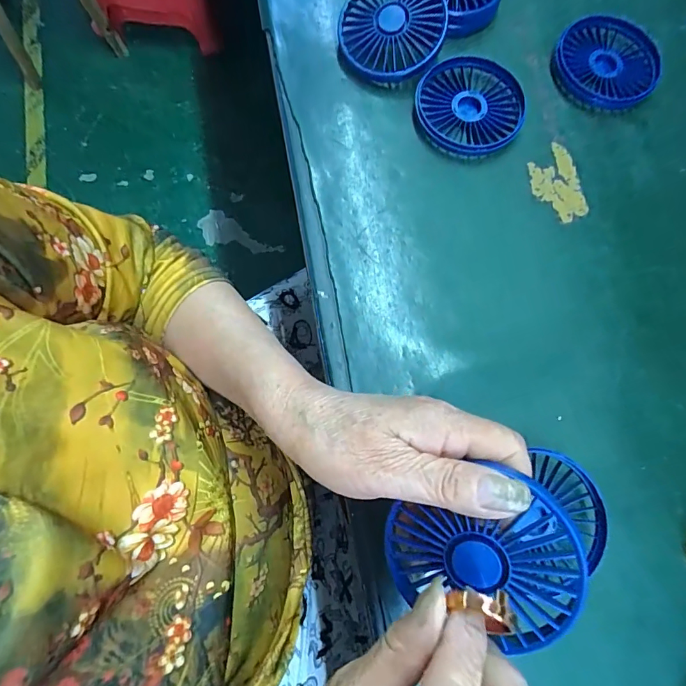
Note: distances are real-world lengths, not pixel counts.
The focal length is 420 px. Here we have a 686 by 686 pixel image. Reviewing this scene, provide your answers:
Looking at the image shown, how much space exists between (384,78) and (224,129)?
3.045 feet

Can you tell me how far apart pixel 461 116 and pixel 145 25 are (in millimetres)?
1133

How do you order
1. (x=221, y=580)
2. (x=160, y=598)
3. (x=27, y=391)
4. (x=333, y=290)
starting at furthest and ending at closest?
1. (x=333, y=290)
2. (x=221, y=580)
3. (x=160, y=598)
4. (x=27, y=391)

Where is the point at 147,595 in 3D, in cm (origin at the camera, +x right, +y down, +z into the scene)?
(-9.7, 12.5, 20.6)

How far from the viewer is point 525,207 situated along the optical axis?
33.2 cm

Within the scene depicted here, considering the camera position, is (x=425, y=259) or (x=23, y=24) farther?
(x=23, y=24)

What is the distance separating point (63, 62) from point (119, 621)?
1331 mm

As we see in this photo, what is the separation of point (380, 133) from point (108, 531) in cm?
33.4

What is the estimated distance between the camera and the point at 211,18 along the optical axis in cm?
113.6

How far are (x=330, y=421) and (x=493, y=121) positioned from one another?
0.297 m

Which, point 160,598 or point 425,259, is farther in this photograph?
point 425,259

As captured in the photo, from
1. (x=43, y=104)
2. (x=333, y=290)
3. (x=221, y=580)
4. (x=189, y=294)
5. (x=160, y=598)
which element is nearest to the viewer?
(x=160, y=598)

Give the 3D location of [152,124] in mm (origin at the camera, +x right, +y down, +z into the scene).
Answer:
(-518, -595, 1133)

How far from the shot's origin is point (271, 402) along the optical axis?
213mm

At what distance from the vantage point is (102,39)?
105.6 cm

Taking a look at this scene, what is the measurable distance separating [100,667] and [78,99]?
4.263ft

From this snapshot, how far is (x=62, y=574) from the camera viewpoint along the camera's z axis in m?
0.162

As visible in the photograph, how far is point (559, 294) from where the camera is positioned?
0.316 metres

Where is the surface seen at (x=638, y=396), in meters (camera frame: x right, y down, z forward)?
(0.214, 0.039, 0.302)

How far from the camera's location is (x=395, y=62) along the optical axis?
353 millimetres

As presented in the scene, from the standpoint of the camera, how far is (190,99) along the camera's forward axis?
1125 mm

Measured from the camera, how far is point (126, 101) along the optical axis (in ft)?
3.638

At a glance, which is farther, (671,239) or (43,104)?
(43,104)
